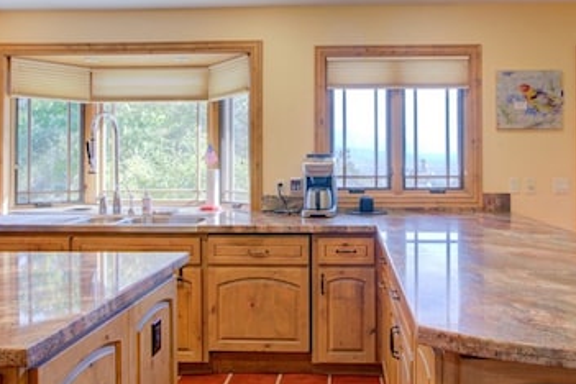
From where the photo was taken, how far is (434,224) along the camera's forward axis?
2586mm

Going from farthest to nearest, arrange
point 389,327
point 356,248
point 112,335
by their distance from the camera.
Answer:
1. point 356,248
2. point 389,327
3. point 112,335

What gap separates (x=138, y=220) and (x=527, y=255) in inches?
99.8

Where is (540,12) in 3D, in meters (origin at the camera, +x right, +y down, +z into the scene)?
(1.78, -1.26, 2.97)

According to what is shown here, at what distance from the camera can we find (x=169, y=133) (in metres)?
3.74

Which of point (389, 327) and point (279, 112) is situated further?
point (279, 112)

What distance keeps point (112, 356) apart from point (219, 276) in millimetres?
1435

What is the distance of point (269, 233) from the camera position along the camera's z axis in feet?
9.01

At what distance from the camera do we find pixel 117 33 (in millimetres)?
3330

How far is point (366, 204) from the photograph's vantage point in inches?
122

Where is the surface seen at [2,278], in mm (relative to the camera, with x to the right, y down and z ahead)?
(-901, 267, 1565)

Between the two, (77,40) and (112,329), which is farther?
(77,40)

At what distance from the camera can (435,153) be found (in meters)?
3.21

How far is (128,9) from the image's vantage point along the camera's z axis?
328 cm

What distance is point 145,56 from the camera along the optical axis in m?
3.45

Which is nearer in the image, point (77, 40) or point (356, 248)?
point (356, 248)

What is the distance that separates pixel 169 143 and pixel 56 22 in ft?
3.82

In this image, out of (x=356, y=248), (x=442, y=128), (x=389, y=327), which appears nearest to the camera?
(x=389, y=327)

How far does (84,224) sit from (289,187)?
131 centimetres

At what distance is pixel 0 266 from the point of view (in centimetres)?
172

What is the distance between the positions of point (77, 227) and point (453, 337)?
8.23 feet

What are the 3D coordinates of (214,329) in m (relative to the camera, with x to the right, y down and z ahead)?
(-0.43, 0.81, 2.84)

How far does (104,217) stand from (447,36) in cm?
270
